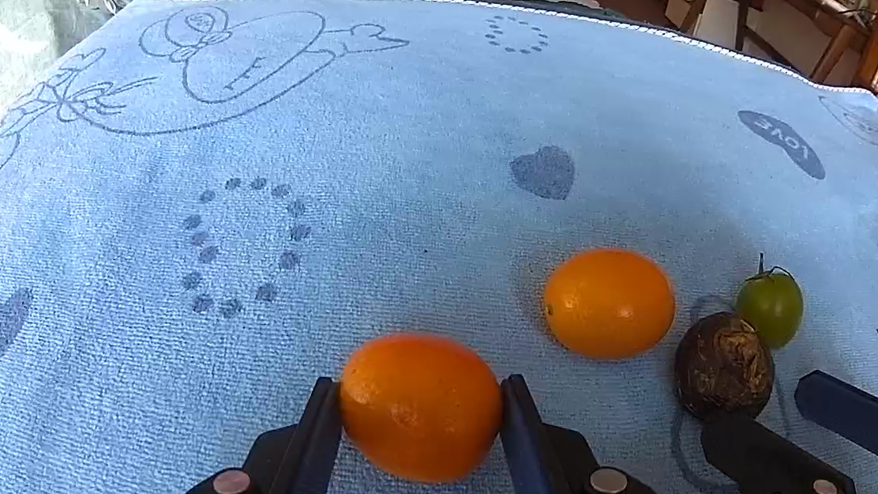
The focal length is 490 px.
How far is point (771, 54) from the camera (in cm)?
191.4
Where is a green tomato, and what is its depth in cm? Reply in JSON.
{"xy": [769, 301], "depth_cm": 14.9}
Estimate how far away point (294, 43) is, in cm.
27.2
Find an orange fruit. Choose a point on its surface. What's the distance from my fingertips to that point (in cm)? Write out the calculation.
Where the fingertips would meet: at (419, 392), depth ≈ 13.1 cm
Orange fruit: at (422, 405), depth ≈ 10.6 cm
Ahead = object depth - fingertip depth = 10.6 - 13.1 = -2.5 cm
Right of the fingertips ≈ 0.1 cm
Down from the fingertips ≈ -0.3 cm
Distance = sqrt(ahead^2 + right^2 + down^2) = sqrt((-2.5)^2 + 0.1^2 + (-0.3)^2) = 2.5 cm
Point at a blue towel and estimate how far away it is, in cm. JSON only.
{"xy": [234, 190], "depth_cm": 18.7}
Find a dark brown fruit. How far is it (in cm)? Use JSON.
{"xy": [725, 369], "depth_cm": 13.1}
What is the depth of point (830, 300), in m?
0.177
